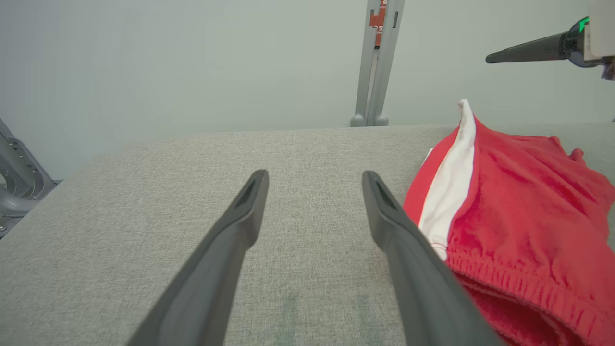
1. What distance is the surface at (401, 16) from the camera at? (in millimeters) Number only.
535
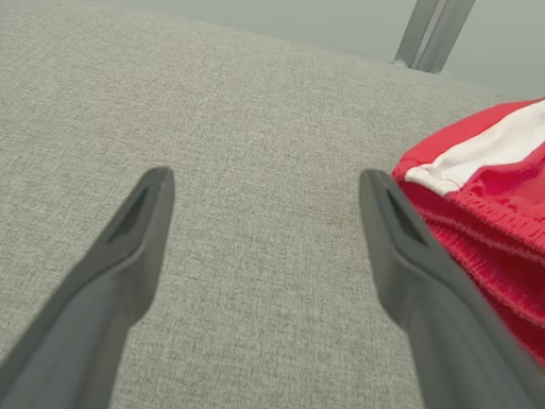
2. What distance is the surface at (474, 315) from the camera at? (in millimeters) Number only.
73
